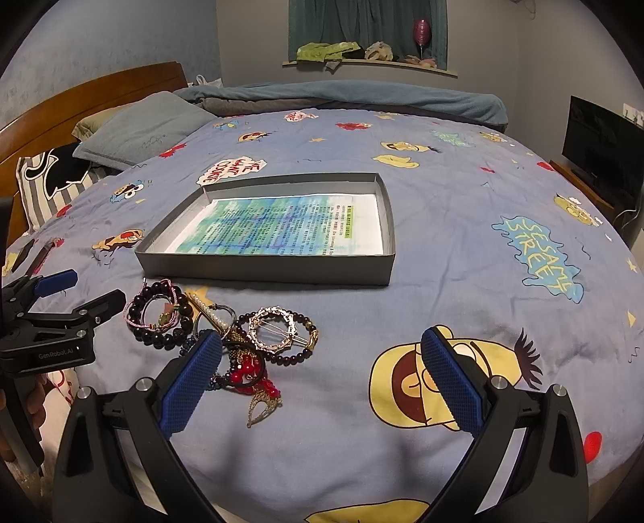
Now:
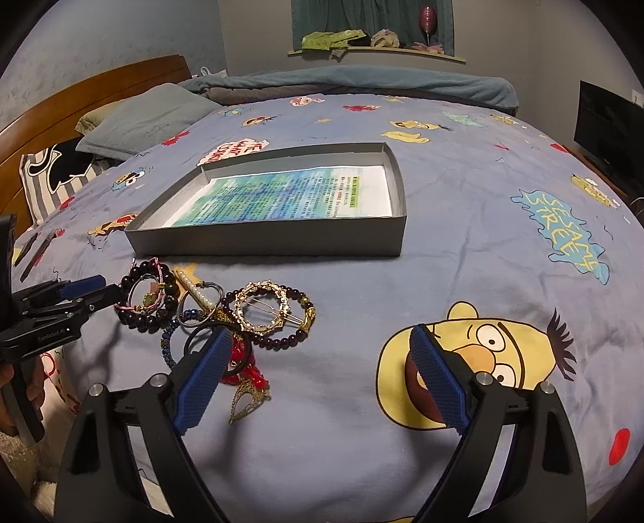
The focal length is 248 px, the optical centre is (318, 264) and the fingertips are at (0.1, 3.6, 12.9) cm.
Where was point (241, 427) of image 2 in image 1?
[257, 429]
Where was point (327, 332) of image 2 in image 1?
[327, 350]
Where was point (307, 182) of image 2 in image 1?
[305, 209]
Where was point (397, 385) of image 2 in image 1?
[386, 392]
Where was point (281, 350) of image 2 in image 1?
[290, 365]
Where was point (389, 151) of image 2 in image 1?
[381, 181]
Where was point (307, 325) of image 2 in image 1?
[312, 345]
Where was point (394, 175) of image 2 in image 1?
[385, 208]
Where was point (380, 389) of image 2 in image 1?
[372, 395]
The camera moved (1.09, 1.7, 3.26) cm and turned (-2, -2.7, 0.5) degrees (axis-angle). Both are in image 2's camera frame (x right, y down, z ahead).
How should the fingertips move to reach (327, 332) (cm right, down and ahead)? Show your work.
In image 1: (327, 350)
Lens distortion: too large to triangulate
Depth ≈ 15.3 cm
Right of the camera = (x - centre x) * depth / focal length = (327 - 318) * 15.3 / 248 = 0.6 cm
Down from the camera = (y - centre y) * depth / focal length = (332 - 264) * 15.3 / 248 = 4.2 cm
Offset = (right, down, depth) - fingertips = (0.6, 4.2, 15.3) - (0.1, 3.6, 12.9) = (0.5, 0.6, 2.4) cm
Between the fingers? no
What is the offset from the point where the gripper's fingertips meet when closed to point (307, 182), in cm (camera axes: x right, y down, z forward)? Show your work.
In image 1: (305, 209)
Lens distortion: too large to triangulate
Depth ≈ 30.3 cm
Right of the camera ≈ -1.5 cm
Down from the camera ≈ -10.4 cm
Offset = (right, down, depth) - fingertips = (-1.5, -10.4, 30.3) - (0.1, 3.6, 12.9) = (-1.6, -14.0, 17.4) cm
Between the fingers? no
